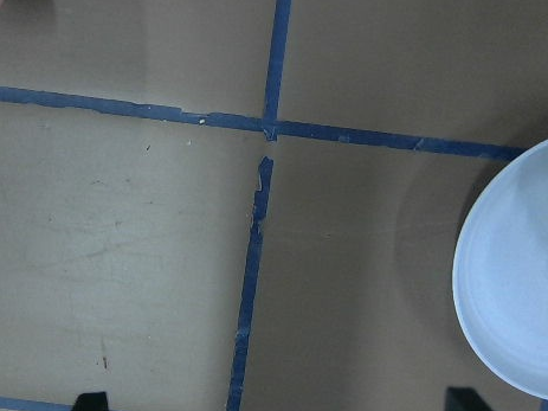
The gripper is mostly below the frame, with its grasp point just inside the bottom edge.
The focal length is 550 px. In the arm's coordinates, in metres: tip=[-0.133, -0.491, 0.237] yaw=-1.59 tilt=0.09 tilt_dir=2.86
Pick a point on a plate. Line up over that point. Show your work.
Plate: pixel (527, 316)
Spot straight below the gripper: (254, 220)
Gap right in the picture ≈ 0.202 m
Gap up in the picture ≈ -0.074 m
Picture right, in the arm's axes = (cos(yaw), sin(yaw)) = (cos(-1.59), sin(-1.59)) = (-0.019, -1.000)
Picture up, in the arm's axes = (-sin(yaw), cos(yaw)) = (1.000, -0.019)
Move = gap right * picture right + gap up * picture up = 0.202 * (-0.019, -1.000) + (-0.074) * (1.000, -0.019) = (-0.078, -0.201) m
Goal = tip + move = (-0.133, -0.491) + (-0.078, -0.201) = (-0.211, -0.692) m
Length of the move = sqrt((-0.078)^2 + (-0.201)^2) = 0.216 m
Already lined up (within 0.02 m)? 0.216 >= 0.02, so no
